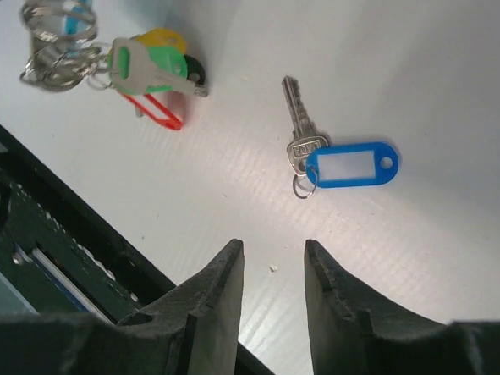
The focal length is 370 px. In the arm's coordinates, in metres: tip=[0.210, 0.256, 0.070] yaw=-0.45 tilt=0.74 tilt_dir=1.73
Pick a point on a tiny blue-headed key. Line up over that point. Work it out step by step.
Tiny blue-headed key: at (347, 165)
Spot straight below the gripper: (326, 203)
Offset right in the picture ~ 0.011 m
Offset up in the picture ~ 0.023 m
Picture right, in the arm's axes = (cos(yaw), sin(yaw)) = (cos(-0.45), sin(-0.45)) = (0.900, -0.435)
Picture up, in the arm's axes = (-sin(yaw), cos(yaw)) = (0.435, 0.900)
Move = offset right * picture right + offset up * picture up = 0.011 * (0.900, -0.435) + 0.023 * (0.435, 0.900) = (0.020, 0.016) m
New position = tip + move = (0.210, 0.256) + (0.020, 0.016) = (0.230, 0.272) m
Length of the move = sqrt(0.020**2 + 0.016**2) = 0.026 m
Already lined up (within 0.02 m)? 0.026 >= 0.02, so no
